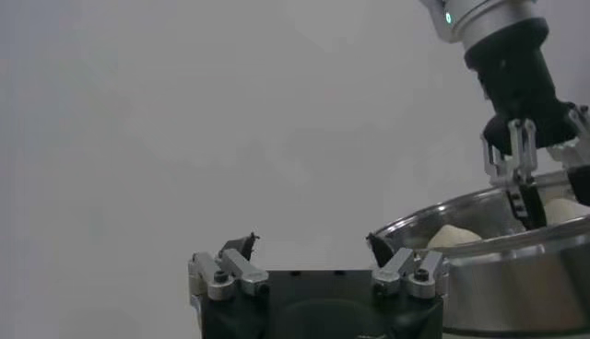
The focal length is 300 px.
At what distance from the camera does the surface at column 232, row 80 appear (cm)?
about 63.4 centimeters
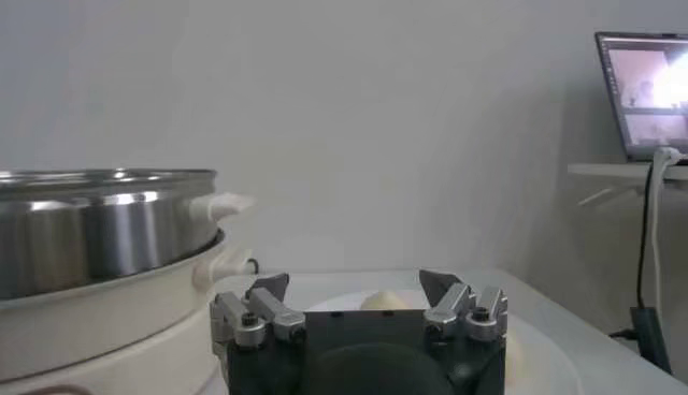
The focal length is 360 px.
At what distance from the camera does the surface at column 384, row 70 appear (cm)?
about 71.6 centimeters
